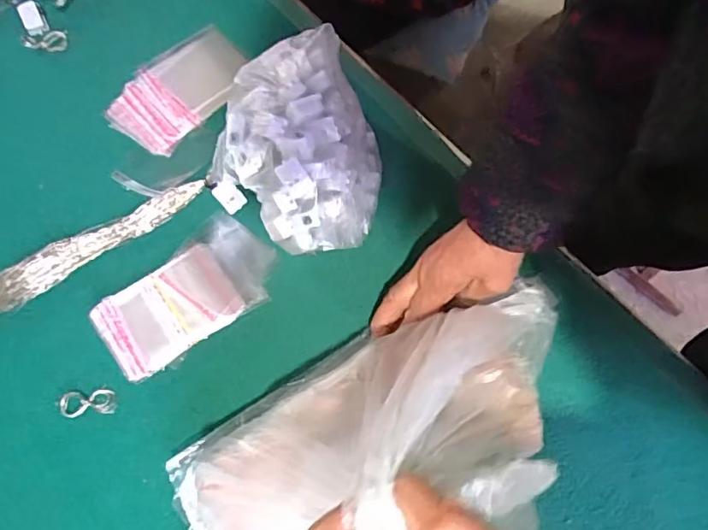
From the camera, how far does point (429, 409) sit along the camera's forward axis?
0.302 metres

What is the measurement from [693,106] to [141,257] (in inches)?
16.70

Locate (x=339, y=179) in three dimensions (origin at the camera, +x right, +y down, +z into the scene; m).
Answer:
(-0.011, -0.066, 0.424)

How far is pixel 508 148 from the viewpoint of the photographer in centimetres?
37.3

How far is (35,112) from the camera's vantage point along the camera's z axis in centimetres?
52.5

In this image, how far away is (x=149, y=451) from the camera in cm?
45.1

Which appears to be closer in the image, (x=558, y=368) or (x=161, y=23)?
(x=558, y=368)

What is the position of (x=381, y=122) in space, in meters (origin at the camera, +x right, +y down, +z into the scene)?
(0.027, -0.136, 0.520)

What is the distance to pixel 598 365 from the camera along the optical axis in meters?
0.479

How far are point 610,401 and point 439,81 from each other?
69.0 cm

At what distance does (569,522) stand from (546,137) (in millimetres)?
311

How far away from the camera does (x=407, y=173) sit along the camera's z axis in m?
0.518

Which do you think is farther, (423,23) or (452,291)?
(423,23)

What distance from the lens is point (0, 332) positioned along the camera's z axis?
46.7cm

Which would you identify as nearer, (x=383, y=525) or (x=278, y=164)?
(x=383, y=525)

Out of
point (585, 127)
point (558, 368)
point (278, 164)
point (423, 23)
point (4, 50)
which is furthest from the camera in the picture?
point (423, 23)

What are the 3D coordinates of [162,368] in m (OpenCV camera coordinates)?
(-0.162, 0.088, 0.462)

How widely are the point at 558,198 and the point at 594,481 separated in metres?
0.249

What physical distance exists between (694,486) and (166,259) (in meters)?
0.492

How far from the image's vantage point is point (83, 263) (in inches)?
18.80

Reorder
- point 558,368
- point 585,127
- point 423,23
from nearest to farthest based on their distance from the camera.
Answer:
1. point 585,127
2. point 558,368
3. point 423,23

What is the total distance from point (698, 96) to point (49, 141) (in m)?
0.528

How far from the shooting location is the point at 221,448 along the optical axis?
1.279 ft
